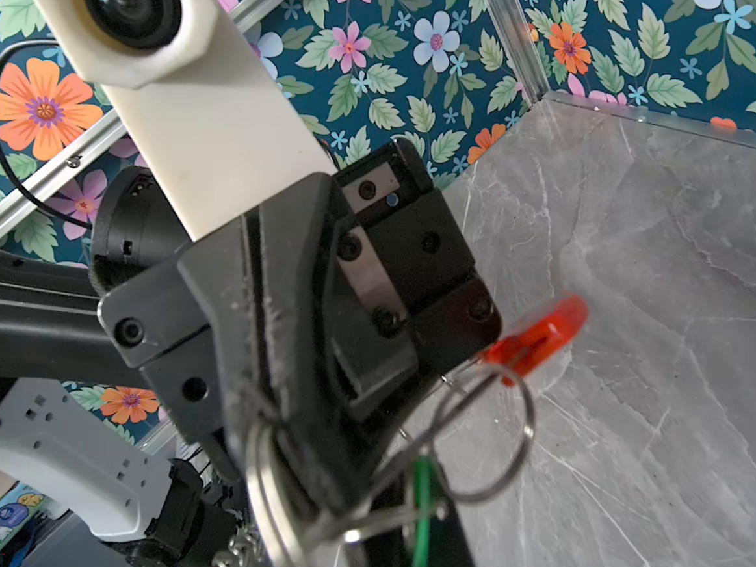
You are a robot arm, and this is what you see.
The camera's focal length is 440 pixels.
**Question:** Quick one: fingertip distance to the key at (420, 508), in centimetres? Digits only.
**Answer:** 1.7

